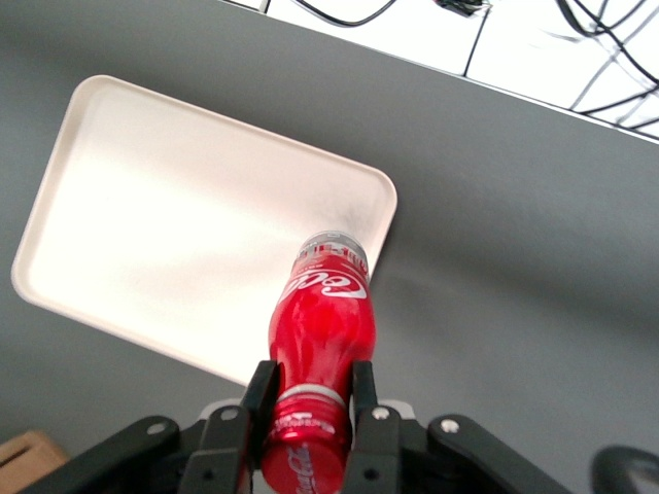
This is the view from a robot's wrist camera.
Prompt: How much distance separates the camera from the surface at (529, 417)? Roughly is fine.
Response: Approx. 16 inches.

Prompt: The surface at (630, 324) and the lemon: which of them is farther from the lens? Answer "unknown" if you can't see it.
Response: unknown

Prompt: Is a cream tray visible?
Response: Yes.

